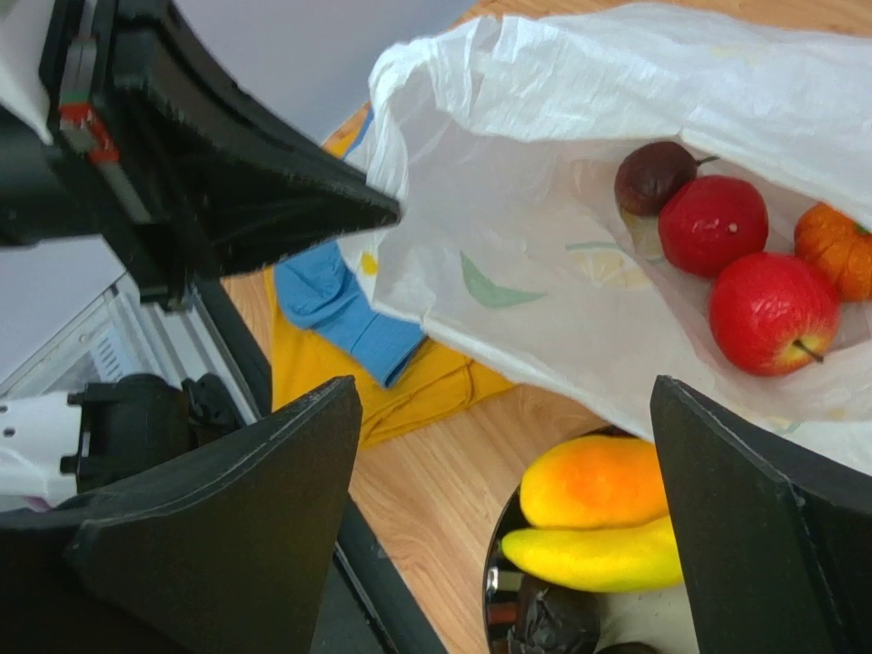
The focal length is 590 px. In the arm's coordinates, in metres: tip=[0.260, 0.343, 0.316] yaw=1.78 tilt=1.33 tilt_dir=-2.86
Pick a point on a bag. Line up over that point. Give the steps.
Bag: at (751, 110)
Going straight down, the gripper lands at: (625, 510)
Offset right in the image ≈ 0.086 m
Offset up in the image ≈ 0.134 m
Image right, in the arm's axes = (cos(yaw), sin(yaw)) = (cos(1.78), sin(1.78)) = (-0.208, 0.978)
Image up, in the arm's axes = (-sin(yaw), cos(yaw)) = (-0.978, -0.208)
Move = offset right × image right + offset up × image up = 0.086 × (-0.208, 0.978) + 0.134 × (-0.978, -0.208) = (-0.149, 0.056) m
Target = tip + move = (0.260, 0.343) + (-0.149, 0.056) = (0.111, 0.399) m
Distance to move = √((-0.149)² + 0.056²) = 0.159 m
Lined up to begin with (within 0.02 m)? 0.159 ≥ 0.02, so no
